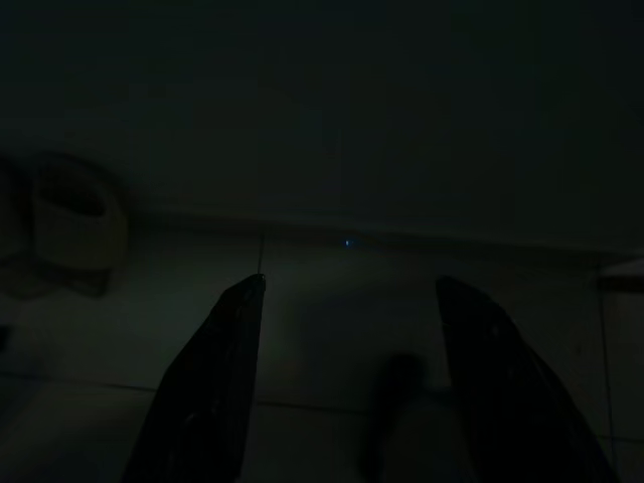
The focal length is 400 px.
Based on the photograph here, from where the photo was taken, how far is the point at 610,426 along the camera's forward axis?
0.61 m

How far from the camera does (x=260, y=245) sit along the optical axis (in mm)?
676

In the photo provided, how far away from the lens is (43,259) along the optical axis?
528 millimetres

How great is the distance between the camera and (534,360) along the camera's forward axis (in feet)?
0.24

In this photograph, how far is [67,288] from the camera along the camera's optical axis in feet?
2.15

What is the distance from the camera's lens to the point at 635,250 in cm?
63.8

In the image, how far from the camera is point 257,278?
10.2cm

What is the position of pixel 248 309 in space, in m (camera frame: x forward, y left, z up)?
(0.090, 0.017, -0.015)

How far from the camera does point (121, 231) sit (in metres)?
0.57

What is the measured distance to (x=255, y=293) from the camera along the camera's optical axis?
0.317ft
